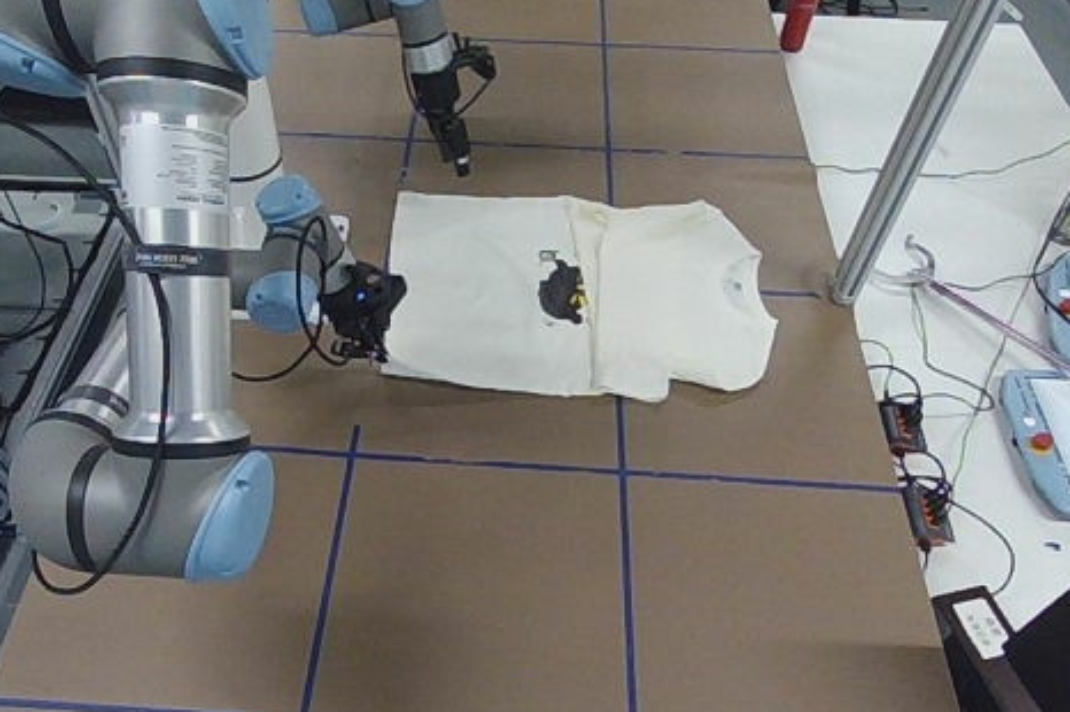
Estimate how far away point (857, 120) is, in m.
1.960
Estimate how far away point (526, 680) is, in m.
1.058
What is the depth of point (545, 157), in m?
1.697
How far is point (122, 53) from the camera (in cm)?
62.9
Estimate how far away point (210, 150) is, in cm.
67.3
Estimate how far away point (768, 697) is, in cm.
104.9
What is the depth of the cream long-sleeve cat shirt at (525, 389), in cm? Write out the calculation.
True size ≈ 43.4 cm
Edges: (386, 375), (664, 403)
Size in the image = √((664 - 386)² + (403 - 375)²) = 279 px
Focal length ≈ 850 px
Depth = focal length × true size / size in the image = 850 × 43.4 / 279 = 132.2 cm
